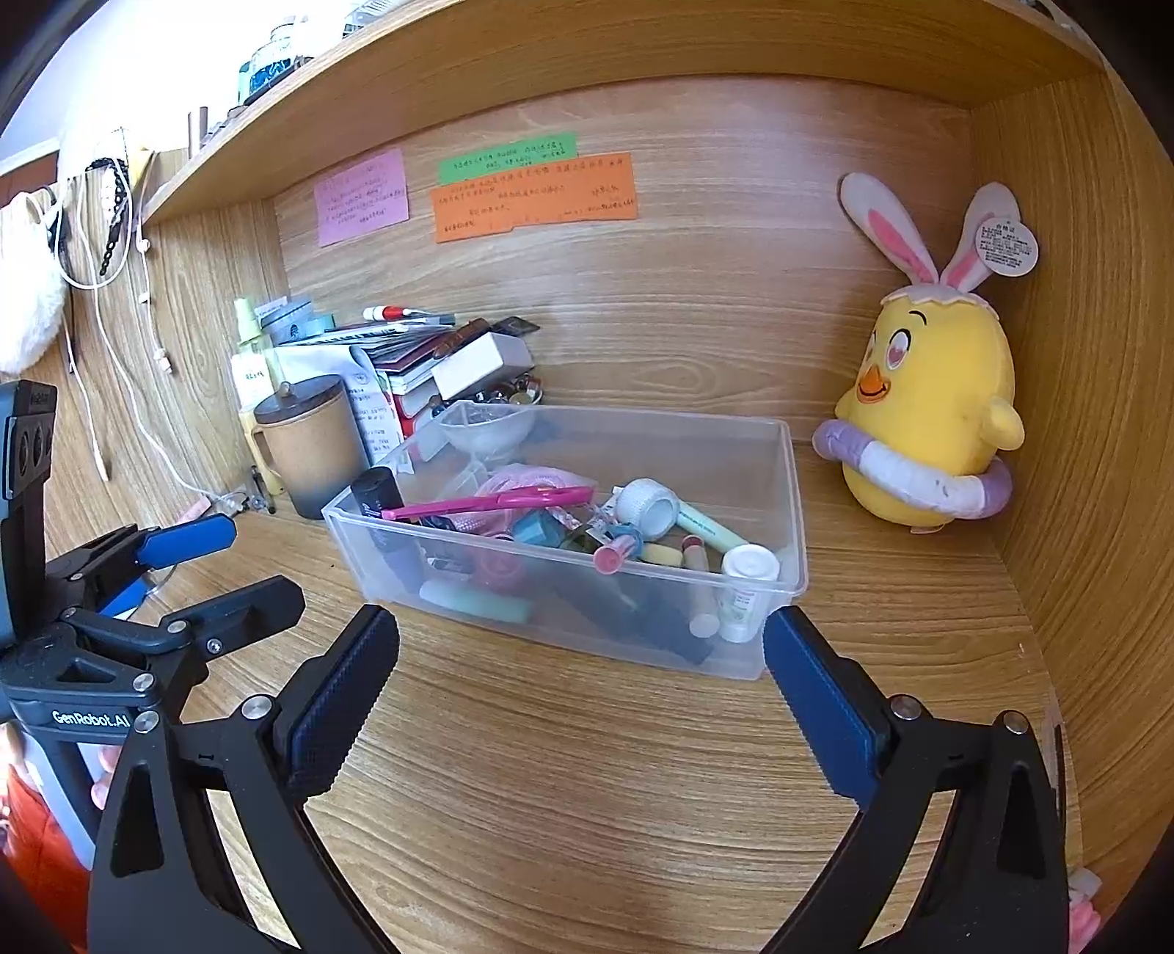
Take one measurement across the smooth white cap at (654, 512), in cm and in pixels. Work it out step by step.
Real span ≈ 4.3 cm
Edge pixels: (621, 490), (673, 525)
Apparent span = √((673 - 621)² + (525 - 490)²) = 63 px
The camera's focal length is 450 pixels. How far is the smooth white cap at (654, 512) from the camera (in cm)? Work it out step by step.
Depth = focal length × real span / apparent span = 450 × 4.3 / 63 = 30.7 cm
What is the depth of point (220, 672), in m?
0.222
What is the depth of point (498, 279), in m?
0.416
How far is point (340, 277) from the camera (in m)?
0.461
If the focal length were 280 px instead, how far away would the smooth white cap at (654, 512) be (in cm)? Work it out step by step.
Depth = focal length × real span / apparent span = 280 × 4.3 / 63 = 19.1 cm
